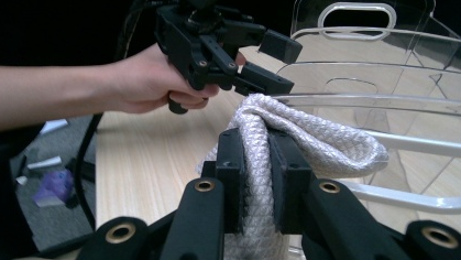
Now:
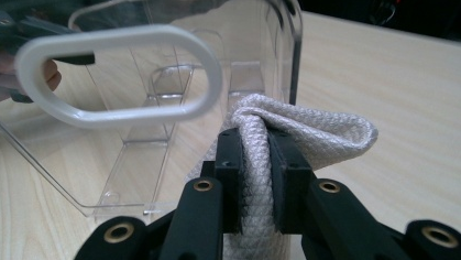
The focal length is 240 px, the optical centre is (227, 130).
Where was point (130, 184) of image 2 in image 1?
hidden
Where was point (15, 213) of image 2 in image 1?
[168, 211]
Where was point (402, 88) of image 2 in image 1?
out of view
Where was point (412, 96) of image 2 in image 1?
out of view
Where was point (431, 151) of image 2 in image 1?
out of view
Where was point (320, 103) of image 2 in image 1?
[459, 173]
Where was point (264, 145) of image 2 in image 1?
moved
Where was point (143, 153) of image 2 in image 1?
hidden
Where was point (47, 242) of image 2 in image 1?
hidden
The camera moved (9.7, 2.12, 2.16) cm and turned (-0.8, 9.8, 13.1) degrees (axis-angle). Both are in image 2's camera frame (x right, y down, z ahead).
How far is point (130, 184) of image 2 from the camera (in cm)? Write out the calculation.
Match in image 1: hidden, so can't triangulate
Depth by eye ≈ 20.3 cm
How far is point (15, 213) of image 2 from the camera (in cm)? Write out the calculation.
Match in image 1: (168, 211)
Lens distortion: small
With the camera's turn undone = (168, 211) rotated by (0.8, -9.8, -13.1) degrees = (144, 228)
Parallax in x = 144 − 15 = 129 px
Pixels from centre = 144 − 227 = -83 px
Depth = (focal length × move right − pixels from centre × move ahead) ÷ parallax = (240 × 9.7 − (-83) × 2.16) ÷ 129 = (2328 − (-179.28)) ÷ 129 = 2507.28 ÷ 129 = 19.4 cm
